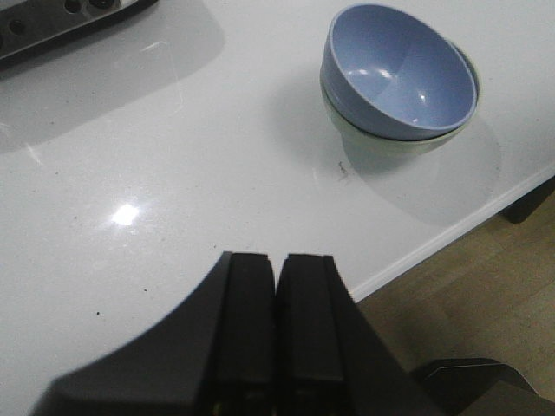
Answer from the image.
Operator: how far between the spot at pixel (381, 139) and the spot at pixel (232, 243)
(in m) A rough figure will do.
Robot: 0.15
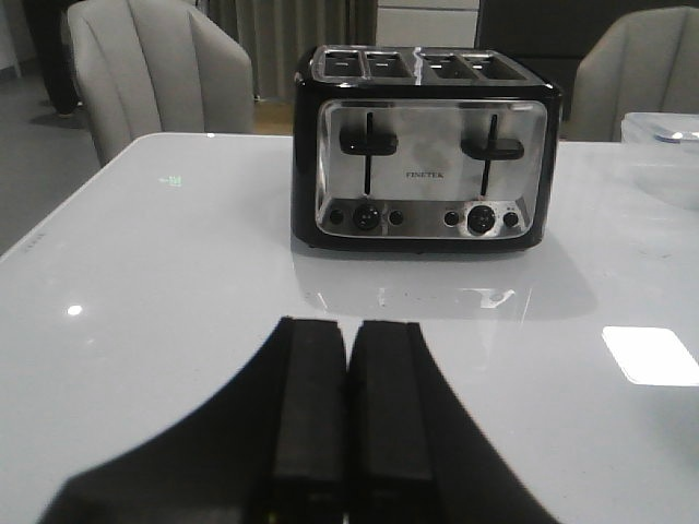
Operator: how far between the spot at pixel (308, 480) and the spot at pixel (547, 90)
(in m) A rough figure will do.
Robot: 0.49
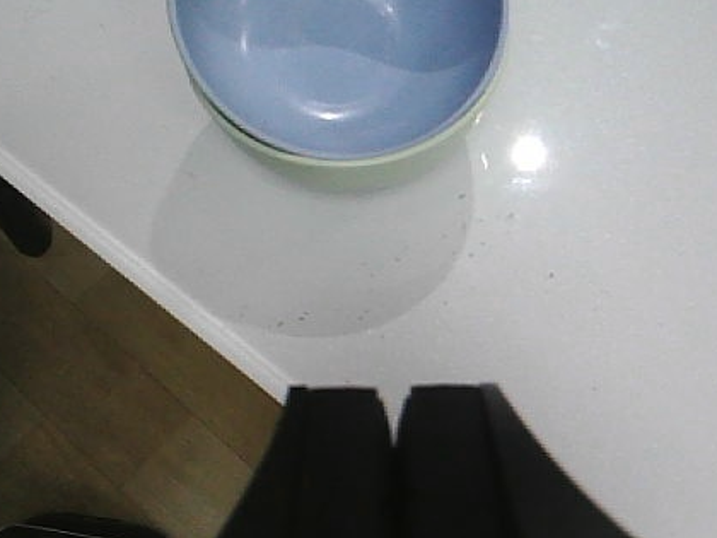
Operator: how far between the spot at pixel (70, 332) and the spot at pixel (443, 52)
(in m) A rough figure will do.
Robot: 0.99
